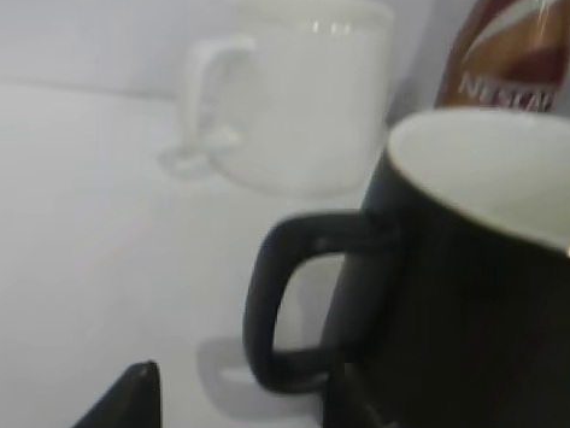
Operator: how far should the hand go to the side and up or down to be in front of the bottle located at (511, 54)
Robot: Right 0.129 m, up 0.056 m
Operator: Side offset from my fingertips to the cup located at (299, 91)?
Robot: Right 0.029 m
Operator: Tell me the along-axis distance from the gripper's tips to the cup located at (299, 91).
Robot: Roughly 0.183 m
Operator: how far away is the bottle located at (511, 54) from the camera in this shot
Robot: Roughly 0.280 m
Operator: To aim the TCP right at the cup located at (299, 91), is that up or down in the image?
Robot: Up
